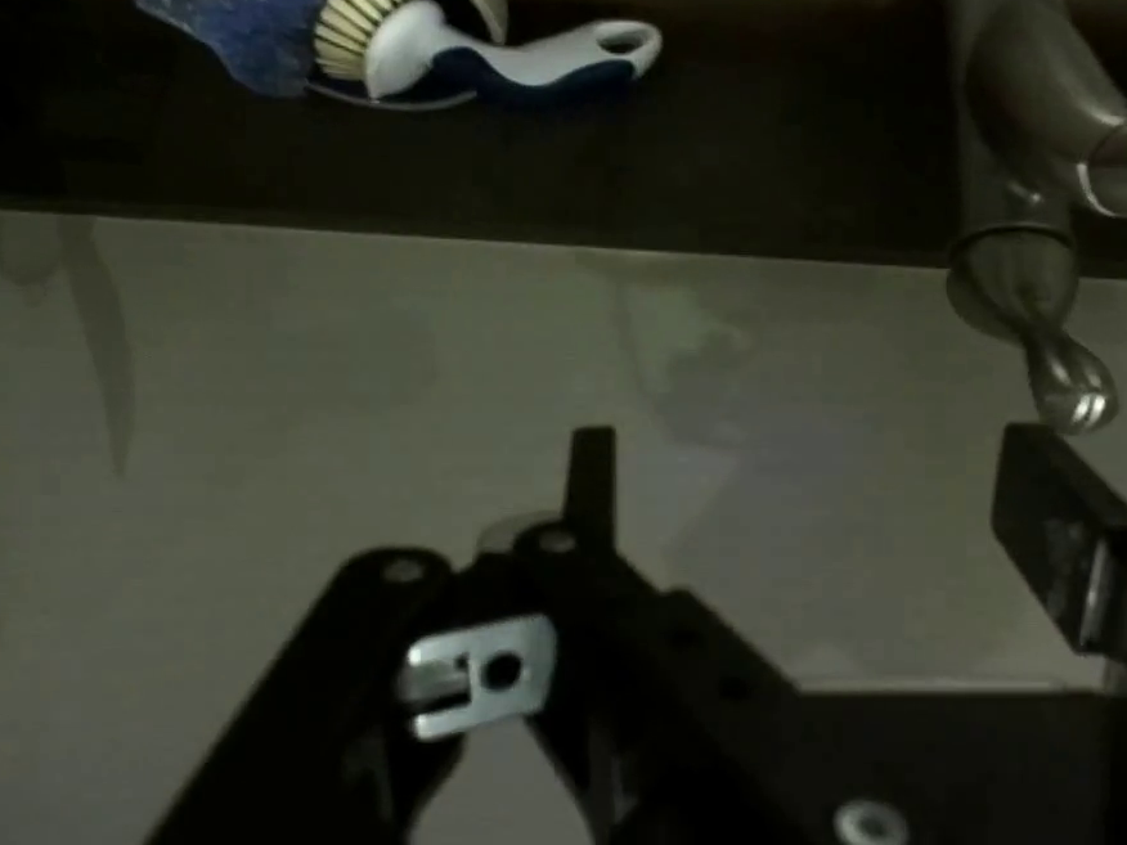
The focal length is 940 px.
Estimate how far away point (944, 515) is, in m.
0.46
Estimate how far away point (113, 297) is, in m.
0.49
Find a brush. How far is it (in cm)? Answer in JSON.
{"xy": [387, 43], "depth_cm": 40.9}
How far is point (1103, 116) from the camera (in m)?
0.30
